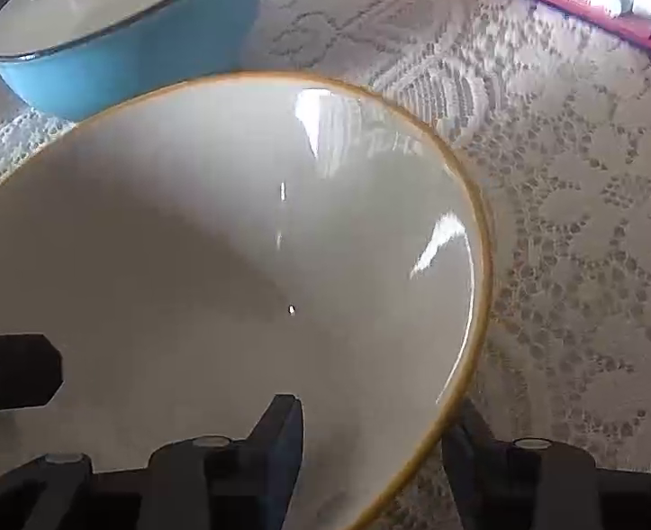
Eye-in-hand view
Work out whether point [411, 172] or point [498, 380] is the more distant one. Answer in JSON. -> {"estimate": "point [498, 380]"}
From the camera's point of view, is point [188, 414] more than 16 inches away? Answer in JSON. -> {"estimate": false}
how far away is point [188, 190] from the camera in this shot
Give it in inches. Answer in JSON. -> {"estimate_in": 7.3}
